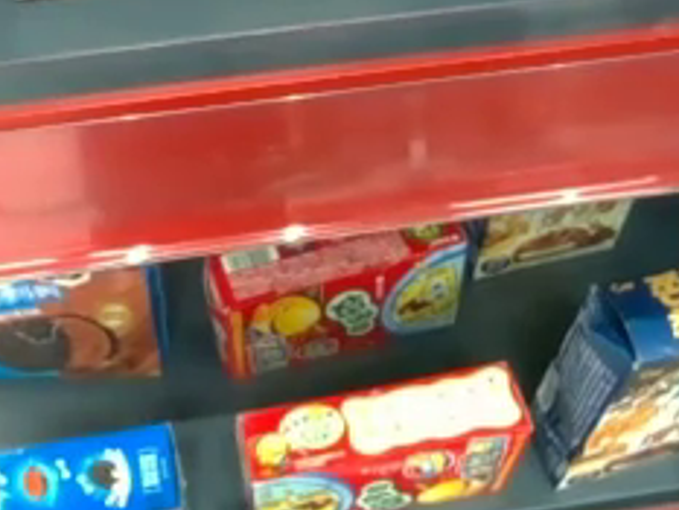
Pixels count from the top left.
front-most of the point at (654,74), the point at (397,505): point at (654,74)
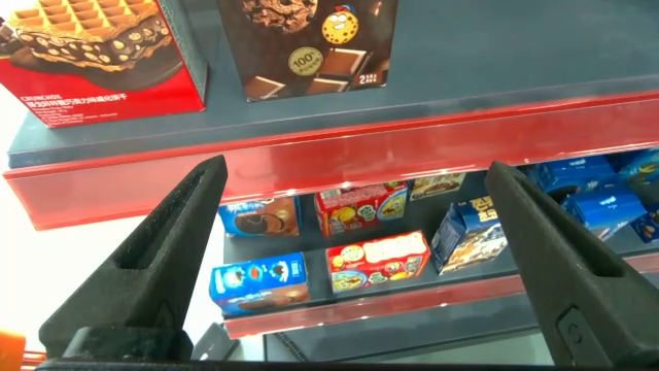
front-most of the point at (406,71), the point at (565,299): point at (565,299)
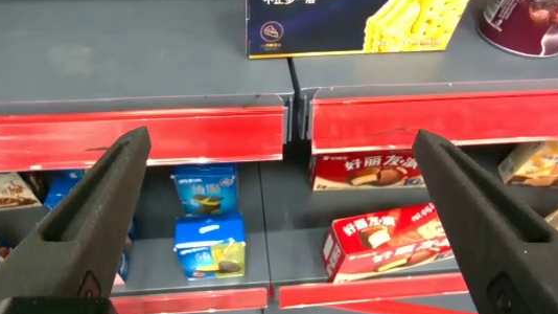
front-most of the point at (42,32), the point at (514,209): point at (514,209)
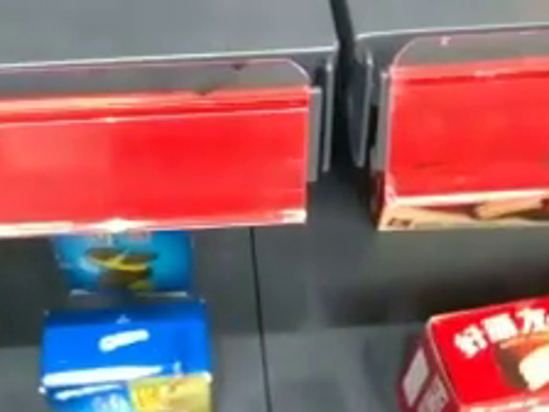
front-most of the point at (285,266), the point at (540,383): point at (540,383)
